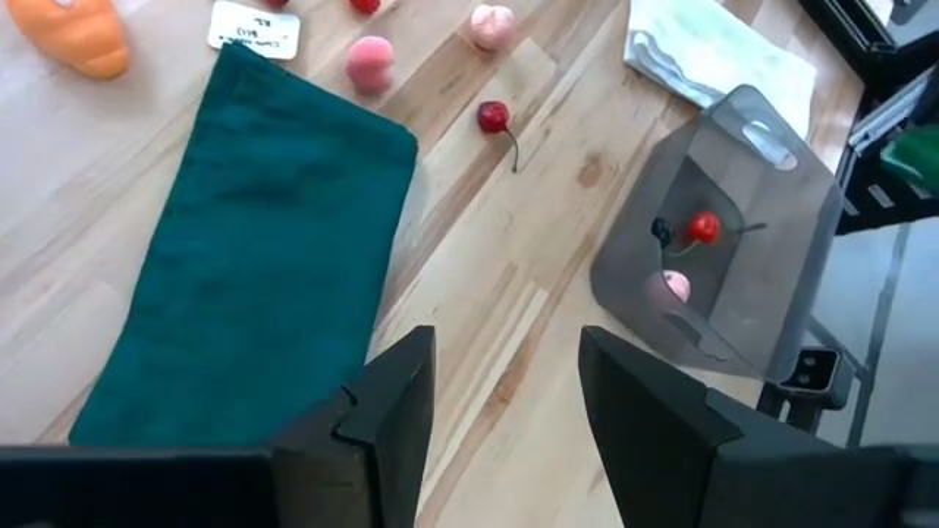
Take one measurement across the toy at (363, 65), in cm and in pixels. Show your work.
Real size ~ 2.8 cm
Edge pixels: (346, 65), (391, 65)
Size in the image = 391 - 346 = 45 px
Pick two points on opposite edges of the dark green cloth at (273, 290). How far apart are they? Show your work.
Real size ~ 12.4 cm
Edge pixels: (152, 243), (372, 329)
Size in the image = sqrt((372 - 152)**2 + (329 - 243)**2) = 236 px
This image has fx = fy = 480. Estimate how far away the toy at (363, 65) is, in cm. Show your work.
Depth = focal length * real size / size in the image = 480 * 2.8 / 45 = 29.9 cm
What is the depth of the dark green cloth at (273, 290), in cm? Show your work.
Depth = focal length * real size / size in the image = 480 * 12.4 / 236 = 25.2 cm
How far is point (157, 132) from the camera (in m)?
0.264
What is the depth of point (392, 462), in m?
0.068
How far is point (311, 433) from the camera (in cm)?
6.0
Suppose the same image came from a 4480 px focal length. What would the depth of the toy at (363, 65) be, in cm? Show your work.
Depth = focal length * real size / size in the image = 4480 * 2.8 / 45 = 278.8 cm
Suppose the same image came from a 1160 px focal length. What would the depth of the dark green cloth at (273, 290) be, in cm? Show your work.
Depth = focal length * real size / size in the image = 1160 * 12.4 / 236 = 60.9 cm
